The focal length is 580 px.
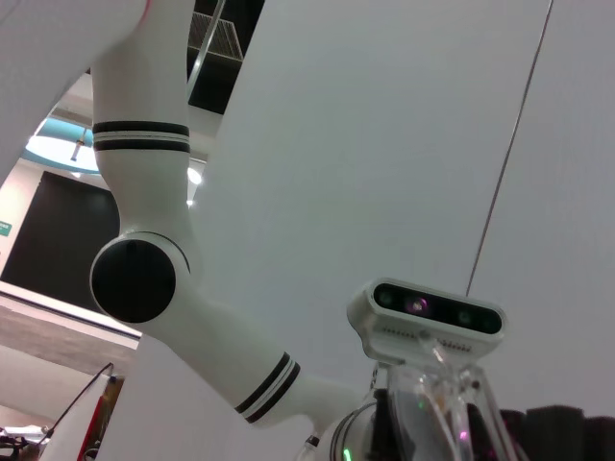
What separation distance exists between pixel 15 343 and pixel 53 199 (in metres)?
1.499

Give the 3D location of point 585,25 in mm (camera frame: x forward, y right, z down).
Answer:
(786, 364, -277)

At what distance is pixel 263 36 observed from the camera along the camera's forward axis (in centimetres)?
85.6

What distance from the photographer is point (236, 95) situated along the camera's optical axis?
2.757 feet

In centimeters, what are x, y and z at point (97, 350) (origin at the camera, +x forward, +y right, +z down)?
(566.2, -208.8, 113.7)

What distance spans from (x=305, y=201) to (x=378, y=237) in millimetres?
110

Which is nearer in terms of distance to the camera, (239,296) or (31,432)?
(239,296)

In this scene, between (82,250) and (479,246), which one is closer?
(479,246)

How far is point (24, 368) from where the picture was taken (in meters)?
5.420

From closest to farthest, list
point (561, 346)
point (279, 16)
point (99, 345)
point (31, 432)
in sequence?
point (561, 346) → point (279, 16) → point (31, 432) → point (99, 345)

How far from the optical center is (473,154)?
769 mm

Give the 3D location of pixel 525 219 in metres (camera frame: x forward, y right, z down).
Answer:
(0.734, 0.265, -0.016)

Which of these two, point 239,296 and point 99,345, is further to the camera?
point 99,345

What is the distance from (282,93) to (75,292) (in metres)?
5.566

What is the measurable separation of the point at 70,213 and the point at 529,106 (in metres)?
5.977

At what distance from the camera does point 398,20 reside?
83.4cm

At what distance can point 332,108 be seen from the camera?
81.5 cm

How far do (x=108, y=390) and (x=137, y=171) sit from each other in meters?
2.273

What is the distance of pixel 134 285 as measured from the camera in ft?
1.348

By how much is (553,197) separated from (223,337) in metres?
0.491

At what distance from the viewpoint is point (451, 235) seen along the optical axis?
2.437 ft

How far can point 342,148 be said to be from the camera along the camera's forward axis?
79.7 centimetres

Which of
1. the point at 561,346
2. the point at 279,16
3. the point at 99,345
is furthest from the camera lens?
the point at 99,345
